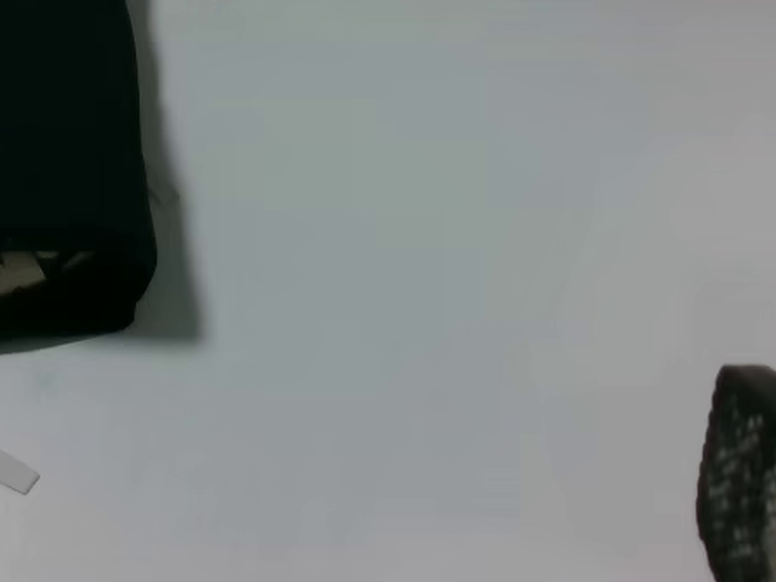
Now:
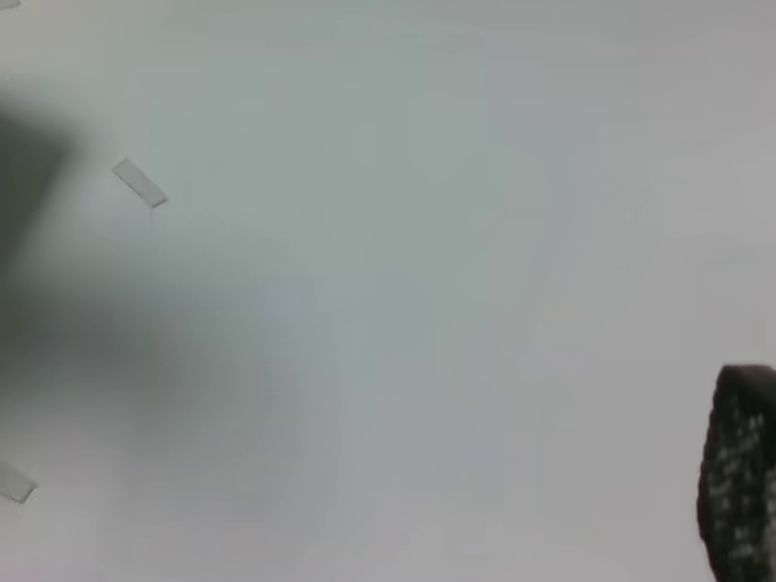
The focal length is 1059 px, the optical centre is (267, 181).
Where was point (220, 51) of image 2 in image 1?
[236, 51]
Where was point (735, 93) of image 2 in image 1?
[748, 112]
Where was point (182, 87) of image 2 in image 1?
[197, 86]
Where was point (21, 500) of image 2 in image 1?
[24, 492]
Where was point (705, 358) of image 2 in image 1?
[709, 376]
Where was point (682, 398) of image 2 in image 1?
[685, 416]
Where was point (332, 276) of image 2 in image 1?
[340, 280]
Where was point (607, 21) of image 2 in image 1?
[624, 36]
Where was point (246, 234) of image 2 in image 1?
[256, 235]
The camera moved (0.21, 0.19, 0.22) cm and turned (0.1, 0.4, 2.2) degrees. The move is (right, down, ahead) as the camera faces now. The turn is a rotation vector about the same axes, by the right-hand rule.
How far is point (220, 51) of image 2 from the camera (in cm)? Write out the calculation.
Same point in image 1: (236, 51)
Lens distortion: small
Corrected for the turn = (236, 51) rotated by (-0.1, -0.4, -2.2) degrees = (224, 54)
Disparity in x = 224 − 220 = 4 px, too small to triangulate
Depth ≈ 54.0 cm
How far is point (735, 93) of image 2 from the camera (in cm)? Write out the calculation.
Same point in image 1: (748, 112)
Lens distortion: small
Corrected for the turn = (748, 112) rotated by (-0.1, -0.4, -2.2) degrees = (736, 96)
Disparity in y = 96 − 93 = 3 px, too small to triangulate
Depth ≈ 53.1 cm
